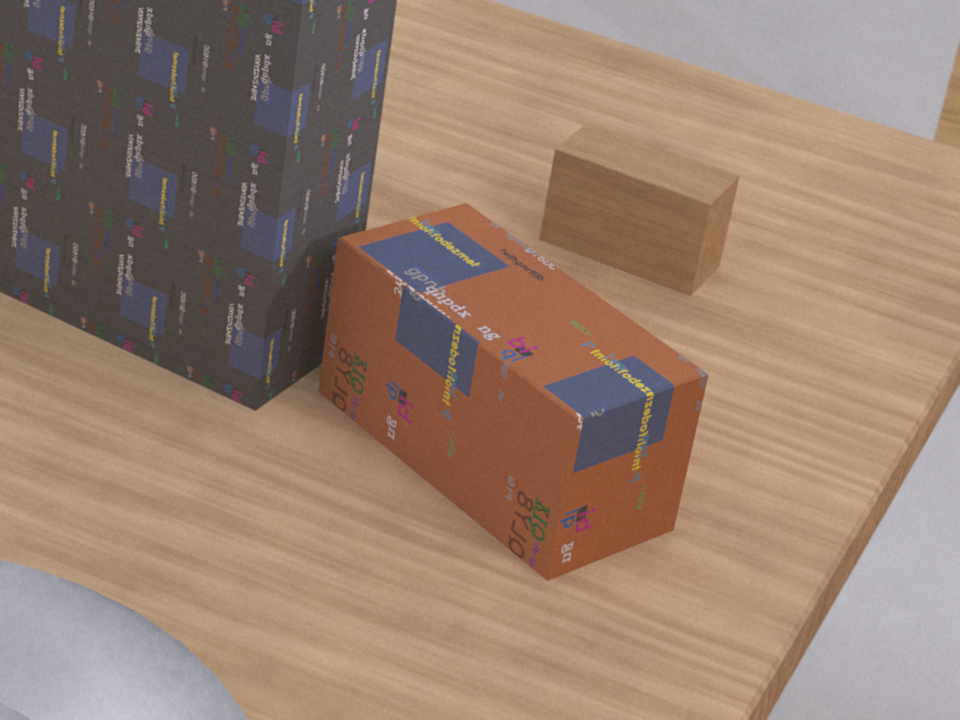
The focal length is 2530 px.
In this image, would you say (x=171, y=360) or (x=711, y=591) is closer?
(x=711, y=591)

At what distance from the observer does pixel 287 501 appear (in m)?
0.902

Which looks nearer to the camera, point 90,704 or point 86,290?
point 90,704

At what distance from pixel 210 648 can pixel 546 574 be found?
126 mm

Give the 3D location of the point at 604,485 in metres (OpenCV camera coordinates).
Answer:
(0.043, 0.043, 0.876)

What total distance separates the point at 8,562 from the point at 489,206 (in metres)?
0.354

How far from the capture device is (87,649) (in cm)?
79.8

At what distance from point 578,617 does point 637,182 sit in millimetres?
250

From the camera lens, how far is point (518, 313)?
0.899 m

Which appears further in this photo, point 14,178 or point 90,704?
point 14,178

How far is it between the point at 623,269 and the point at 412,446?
188 mm

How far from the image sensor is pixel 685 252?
1.060 m

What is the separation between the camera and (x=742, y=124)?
121.7 cm

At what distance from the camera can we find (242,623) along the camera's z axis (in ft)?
2.755

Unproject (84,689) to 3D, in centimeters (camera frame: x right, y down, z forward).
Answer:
(-12.3, 10.2, 78.5)

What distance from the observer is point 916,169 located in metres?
1.202

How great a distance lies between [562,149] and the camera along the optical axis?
106.7cm
